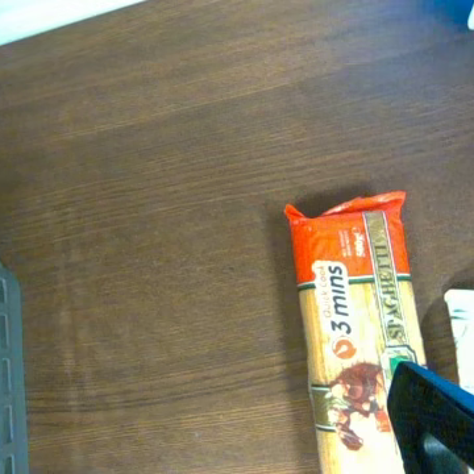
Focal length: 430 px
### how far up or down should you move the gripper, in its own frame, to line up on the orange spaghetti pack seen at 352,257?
0.084 metres down

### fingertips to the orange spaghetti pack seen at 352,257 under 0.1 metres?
No

